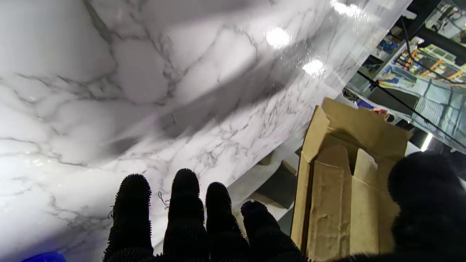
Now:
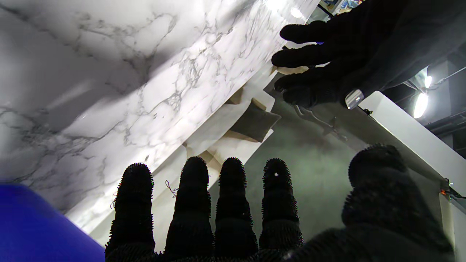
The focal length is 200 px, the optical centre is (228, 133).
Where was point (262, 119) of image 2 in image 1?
[290, 183]
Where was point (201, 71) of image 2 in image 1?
[218, 156]
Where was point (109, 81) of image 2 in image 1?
hidden
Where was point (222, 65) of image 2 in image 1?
[241, 147]
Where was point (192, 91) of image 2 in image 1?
[210, 170]
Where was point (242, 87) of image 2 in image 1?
[273, 149]
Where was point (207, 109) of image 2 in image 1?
[229, 178]
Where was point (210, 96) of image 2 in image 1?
[231, 168]
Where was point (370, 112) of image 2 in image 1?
hidden
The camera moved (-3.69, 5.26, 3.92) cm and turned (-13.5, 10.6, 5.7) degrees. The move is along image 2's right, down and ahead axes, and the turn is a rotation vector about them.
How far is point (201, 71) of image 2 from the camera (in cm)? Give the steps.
In image 1: (218, 156)
Lens distortion: small
Corrected for the turn = (218, 156) rotated by (13.5, -10.6, -5.7) degrees = (180, 111)
Parallax in y = 111 − 71 = 40 px
Pixels from centre = 111 − 133 = -22 px
Depth = (focal length × move down − pixels from centre × move ahead) ÷ parallax = (200 × 5.26 − (-22) × 3.92) ÷ 40 = (1052 − (-86.24)) ÷ 40 = 1138.24 ÷ 40 = 28.5 cm
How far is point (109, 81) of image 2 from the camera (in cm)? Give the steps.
In image 1: hidden, so can't triangulate
Depth ≈ 14.8 cm
